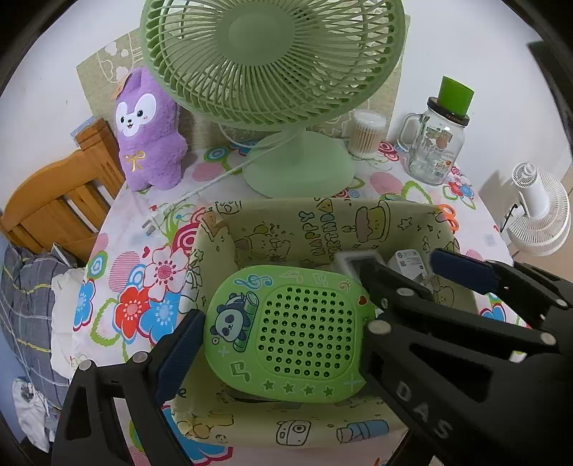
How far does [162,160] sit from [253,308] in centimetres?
29.5

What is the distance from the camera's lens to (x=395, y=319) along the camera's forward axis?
0.07 meters

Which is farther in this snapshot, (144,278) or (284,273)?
(144,278)

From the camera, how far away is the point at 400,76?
0.27 metres

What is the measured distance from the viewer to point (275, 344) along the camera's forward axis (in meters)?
0.10

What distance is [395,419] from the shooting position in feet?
0.26

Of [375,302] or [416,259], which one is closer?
[375,302]

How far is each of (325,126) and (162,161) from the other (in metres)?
0.30

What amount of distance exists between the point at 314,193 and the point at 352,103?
142 millimetres

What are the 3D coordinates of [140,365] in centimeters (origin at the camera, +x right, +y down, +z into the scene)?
(-5.6, 4.3, 6.0)

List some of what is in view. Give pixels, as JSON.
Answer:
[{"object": "checked blanket", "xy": [25, 305]}]

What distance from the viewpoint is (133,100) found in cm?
21.1

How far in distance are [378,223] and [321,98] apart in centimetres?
11.3

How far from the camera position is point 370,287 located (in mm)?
101

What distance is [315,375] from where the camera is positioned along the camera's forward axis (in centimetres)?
9.4

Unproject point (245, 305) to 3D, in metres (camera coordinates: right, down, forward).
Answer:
(-0.023, 0.029, 0.113)

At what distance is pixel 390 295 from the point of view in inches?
3.26

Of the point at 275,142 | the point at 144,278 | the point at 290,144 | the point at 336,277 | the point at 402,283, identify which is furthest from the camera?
the point at 275,142
